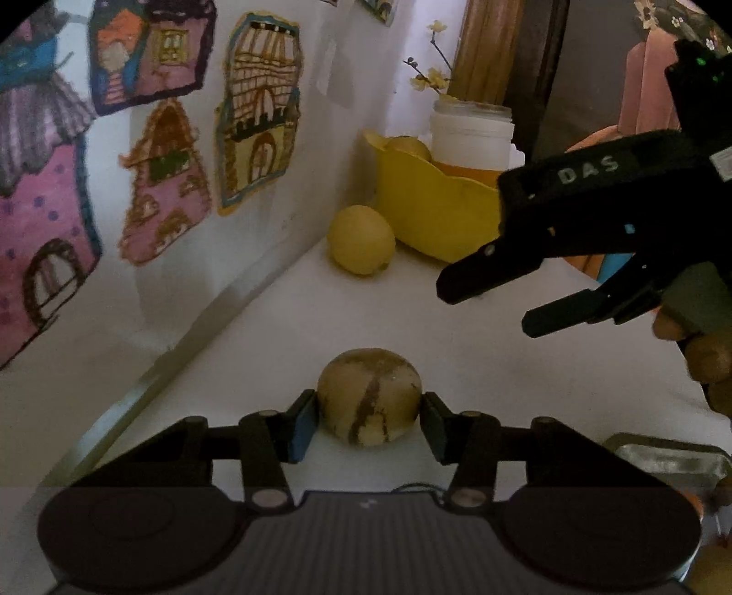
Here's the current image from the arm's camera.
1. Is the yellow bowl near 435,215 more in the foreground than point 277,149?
No.
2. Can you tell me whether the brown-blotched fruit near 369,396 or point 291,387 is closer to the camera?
It looks like the brown-blotched fruit near 369,396 is nearer.
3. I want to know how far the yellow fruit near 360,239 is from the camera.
25.8 cm from the camera.
